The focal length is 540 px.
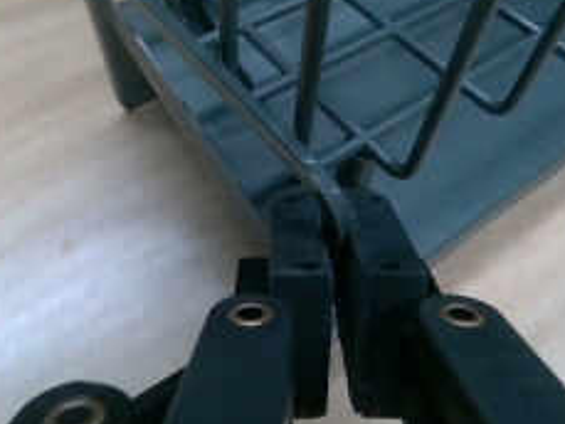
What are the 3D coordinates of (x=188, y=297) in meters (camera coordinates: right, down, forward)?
(-0.025, 0.022, 0.140)

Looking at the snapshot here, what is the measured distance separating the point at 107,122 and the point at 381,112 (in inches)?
3.33

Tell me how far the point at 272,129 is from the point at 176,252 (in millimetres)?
71

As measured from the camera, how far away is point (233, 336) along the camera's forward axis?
0.063 metres

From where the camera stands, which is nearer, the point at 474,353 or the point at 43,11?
the point at 474,353

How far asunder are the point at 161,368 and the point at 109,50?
84 mm

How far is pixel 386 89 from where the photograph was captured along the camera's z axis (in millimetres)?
130

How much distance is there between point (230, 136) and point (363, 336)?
5.3cm

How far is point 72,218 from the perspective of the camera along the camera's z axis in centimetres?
14.6

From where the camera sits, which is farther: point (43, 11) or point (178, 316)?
point (43, 11)

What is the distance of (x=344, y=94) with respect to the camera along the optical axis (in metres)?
0.127

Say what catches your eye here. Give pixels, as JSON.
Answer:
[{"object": "rack", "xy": [437, 89]}]

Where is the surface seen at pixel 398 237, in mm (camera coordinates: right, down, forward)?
(17, 4, 81)

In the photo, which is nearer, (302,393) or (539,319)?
(302,393)

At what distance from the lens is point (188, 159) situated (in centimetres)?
15.9

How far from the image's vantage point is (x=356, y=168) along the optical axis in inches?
4.23

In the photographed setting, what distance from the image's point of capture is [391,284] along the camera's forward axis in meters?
0.073

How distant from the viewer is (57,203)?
0.483 feet
